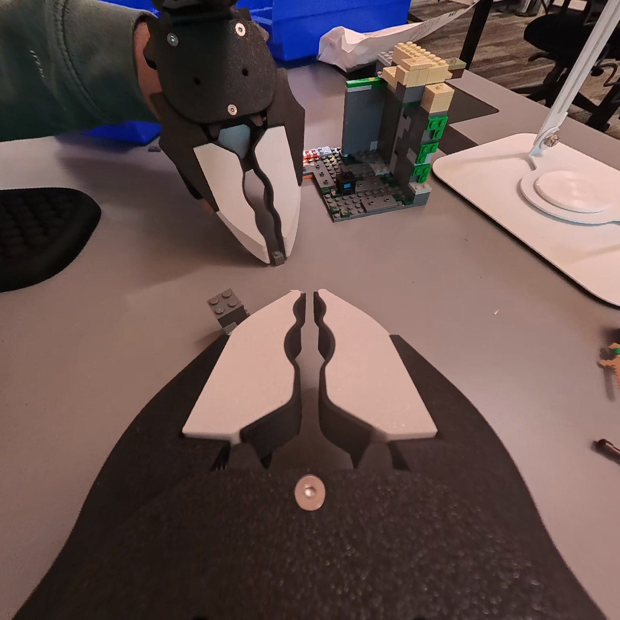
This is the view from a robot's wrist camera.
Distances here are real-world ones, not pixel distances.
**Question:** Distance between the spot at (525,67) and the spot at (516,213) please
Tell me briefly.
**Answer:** That's roughly 342.4 cm.

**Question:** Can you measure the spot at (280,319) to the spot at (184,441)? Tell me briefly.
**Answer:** approx 5.3 cm

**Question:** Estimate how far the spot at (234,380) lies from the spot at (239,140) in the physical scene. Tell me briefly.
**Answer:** approx 19.1 cm

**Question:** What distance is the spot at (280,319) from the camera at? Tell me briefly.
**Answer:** 10.4 cm or so.

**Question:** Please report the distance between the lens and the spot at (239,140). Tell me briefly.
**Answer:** Looks like 19.5 cm.

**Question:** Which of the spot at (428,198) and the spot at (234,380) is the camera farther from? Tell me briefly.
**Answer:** The spot at (428,198) is the more distant one.

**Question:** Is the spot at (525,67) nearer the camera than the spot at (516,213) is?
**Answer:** No

